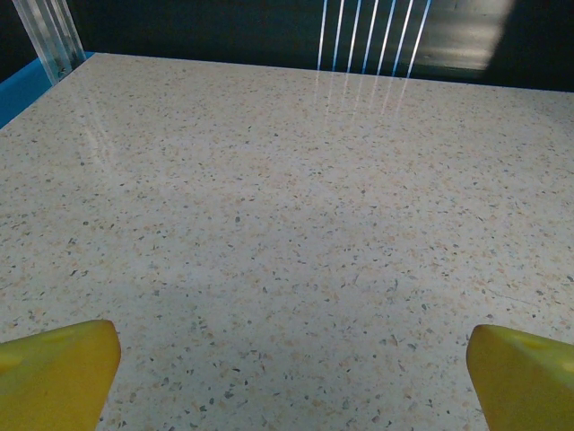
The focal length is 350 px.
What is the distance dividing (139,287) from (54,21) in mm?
392

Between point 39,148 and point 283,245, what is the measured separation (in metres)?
0.22

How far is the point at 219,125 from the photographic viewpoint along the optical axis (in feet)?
1.04

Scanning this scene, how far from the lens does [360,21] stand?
1.300ft

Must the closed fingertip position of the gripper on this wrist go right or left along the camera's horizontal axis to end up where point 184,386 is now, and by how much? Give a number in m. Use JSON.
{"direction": "left", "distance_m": 0.049}

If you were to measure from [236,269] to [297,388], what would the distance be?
75mm

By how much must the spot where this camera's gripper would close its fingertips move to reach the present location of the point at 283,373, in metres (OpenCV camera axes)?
(-0.003, 0.041, 0.074)

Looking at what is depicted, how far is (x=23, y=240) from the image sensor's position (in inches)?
8.56

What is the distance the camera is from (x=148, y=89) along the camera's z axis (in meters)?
0.36

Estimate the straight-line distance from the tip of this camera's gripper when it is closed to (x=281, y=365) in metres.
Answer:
0.09

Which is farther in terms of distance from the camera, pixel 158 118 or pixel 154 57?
pixel 154 57

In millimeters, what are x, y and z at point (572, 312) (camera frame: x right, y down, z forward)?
(162, 55, 196)

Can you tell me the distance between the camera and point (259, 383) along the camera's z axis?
0.16m

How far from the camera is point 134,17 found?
0.42 metres

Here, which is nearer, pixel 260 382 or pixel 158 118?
pixel 260 382

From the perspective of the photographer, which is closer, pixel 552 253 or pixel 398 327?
pixel 398 327

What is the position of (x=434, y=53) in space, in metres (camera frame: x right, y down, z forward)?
(0.175, -0.192, 0.411)

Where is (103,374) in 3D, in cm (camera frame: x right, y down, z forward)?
(-4.7, 4.1, 8.8)

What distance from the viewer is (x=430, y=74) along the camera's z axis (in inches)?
16.85

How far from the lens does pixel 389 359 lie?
0.569 ft

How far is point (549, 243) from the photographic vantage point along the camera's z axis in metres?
0.23

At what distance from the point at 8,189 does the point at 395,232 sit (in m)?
0.28

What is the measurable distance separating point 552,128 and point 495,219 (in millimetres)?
168

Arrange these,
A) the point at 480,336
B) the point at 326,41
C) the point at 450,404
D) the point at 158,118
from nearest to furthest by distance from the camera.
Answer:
the point at 480,336
the point at 450,404
the point at 158,118
the point at 326,41

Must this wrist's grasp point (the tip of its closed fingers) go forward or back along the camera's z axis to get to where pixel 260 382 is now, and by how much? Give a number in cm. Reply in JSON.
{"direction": "forward", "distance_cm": 7.0}

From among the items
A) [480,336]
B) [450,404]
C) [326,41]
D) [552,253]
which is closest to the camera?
[480,336]

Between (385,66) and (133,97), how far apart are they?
294mm
